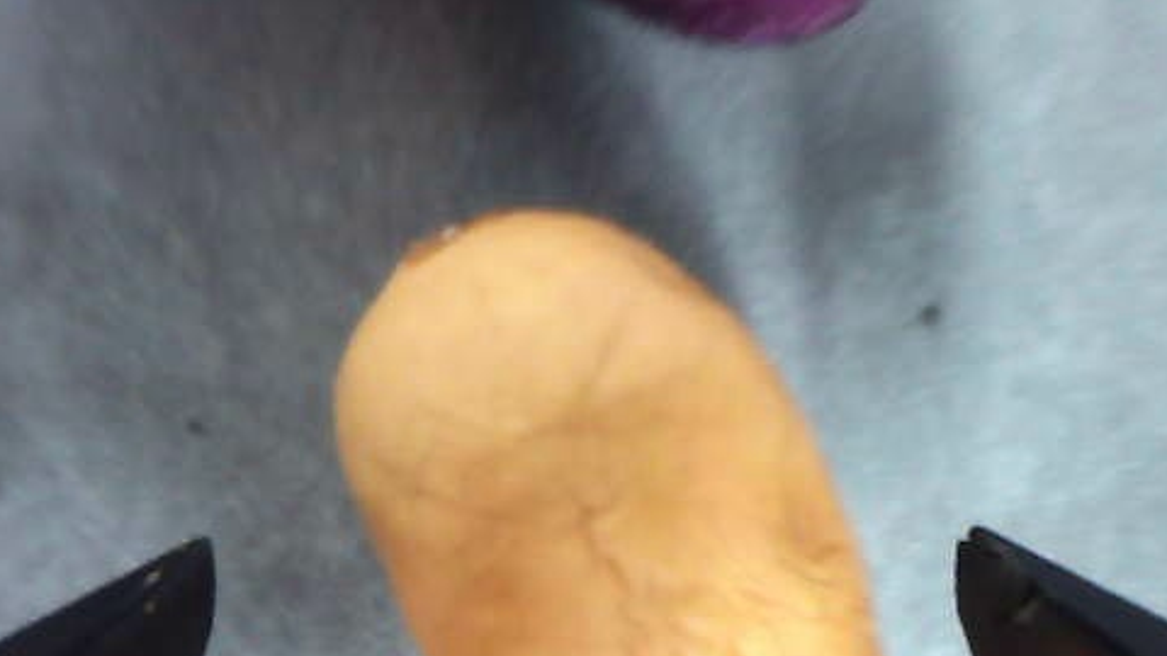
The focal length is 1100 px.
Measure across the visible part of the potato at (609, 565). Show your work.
True size: about 5.4 cm
Edge pixels: (419, 647), (828, 472)
Size in pixels = sqrt((828 - 419)^2 + (647 - 472)^2) = 445 px
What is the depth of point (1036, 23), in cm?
19.3
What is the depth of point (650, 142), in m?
0.178
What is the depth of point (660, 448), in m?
0.123
